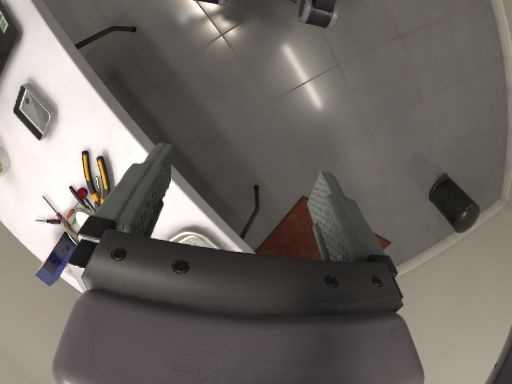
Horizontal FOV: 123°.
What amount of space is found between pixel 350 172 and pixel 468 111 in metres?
0.997

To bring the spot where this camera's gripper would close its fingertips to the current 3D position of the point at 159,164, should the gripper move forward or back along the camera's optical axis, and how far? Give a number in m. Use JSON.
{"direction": "back", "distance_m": 0.036}

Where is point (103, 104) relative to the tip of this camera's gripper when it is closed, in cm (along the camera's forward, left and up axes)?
(21.9, 28.5, 15.7)

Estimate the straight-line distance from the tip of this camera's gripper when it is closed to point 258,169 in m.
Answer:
1.165

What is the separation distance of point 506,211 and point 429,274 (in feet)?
3.636

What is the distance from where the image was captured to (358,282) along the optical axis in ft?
0.217

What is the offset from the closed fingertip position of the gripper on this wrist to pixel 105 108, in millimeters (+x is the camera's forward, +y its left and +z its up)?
(224, 282, 150)

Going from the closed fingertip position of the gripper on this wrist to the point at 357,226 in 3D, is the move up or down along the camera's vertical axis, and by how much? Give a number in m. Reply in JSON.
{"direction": "down", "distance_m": 0.027}

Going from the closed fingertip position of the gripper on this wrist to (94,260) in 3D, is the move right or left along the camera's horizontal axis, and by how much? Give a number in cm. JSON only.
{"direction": "left", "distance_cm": 3.5}

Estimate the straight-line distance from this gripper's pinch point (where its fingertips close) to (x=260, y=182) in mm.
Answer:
1208

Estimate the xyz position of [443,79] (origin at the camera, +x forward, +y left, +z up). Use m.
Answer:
(0.992, -1.105, 0.663)

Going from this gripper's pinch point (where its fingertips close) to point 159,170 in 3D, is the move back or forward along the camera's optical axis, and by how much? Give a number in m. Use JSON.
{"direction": "back", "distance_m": 0.040}

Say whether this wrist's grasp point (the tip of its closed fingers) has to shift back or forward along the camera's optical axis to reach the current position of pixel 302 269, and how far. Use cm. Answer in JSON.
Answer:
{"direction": "back", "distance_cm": 8.6}

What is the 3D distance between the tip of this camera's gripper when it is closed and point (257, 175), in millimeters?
1183

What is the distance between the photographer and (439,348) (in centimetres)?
118.2

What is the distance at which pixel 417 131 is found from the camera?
3.901 feet

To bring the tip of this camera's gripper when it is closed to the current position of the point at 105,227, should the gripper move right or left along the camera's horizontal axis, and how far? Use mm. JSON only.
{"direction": "left", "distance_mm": 45}

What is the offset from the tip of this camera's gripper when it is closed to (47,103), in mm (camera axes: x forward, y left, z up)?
(191, 433, 176)

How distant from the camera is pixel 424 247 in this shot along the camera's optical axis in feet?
5.974

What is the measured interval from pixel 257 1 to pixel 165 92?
614 millimetres
